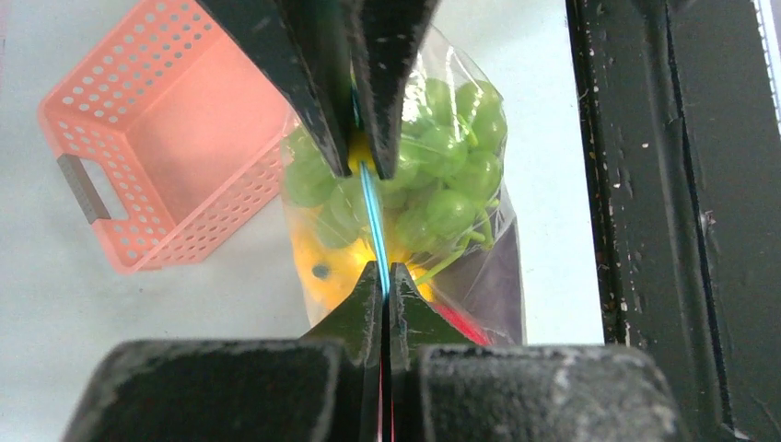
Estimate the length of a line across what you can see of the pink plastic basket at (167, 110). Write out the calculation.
True span ≈ 21.7 cm
Opposite edges: (87, 58), (239, 226)
Apparent span = √((239 − 87)² + (226 − 58)²) = 227 px
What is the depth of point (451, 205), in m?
0.146
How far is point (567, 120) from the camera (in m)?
0.338
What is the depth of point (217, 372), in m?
0.032
